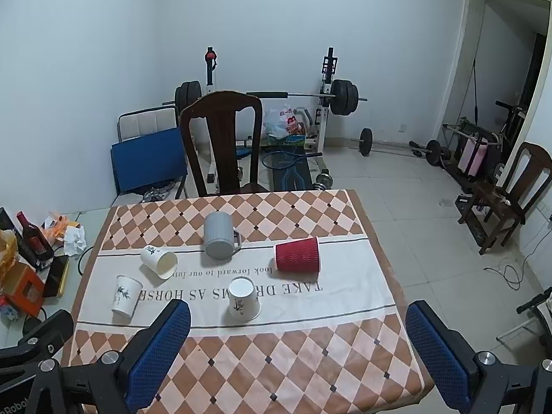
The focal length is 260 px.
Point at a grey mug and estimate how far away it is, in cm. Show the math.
Pixel: (220, 244)
Endpoints: (222, 211), (222, 260)
Span in pixels = 260 - 211 = 49 px
Real span ≈ 12.3 cm
Distance from the camera = focal length × real span / span in pixels = 260 × 12.3 / 49 = 65.3 cm
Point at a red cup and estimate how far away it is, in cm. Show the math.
Pixel: (298, 256)
Endpoints: (275, 258), (319, 254)
Span in pixels = √((319 - 275)² + (258 - 254)²) = 44 px
Real span ≈ 10.0 cm
Distance from the camera = focal length × real span / span in pixels = 260 × 10.0 / 44 = 59.1 cm
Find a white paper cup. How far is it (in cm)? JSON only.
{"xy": [127, 292], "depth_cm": 47.8}
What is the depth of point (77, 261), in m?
0.568
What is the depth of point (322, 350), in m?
0.489
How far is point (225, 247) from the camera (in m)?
0.611
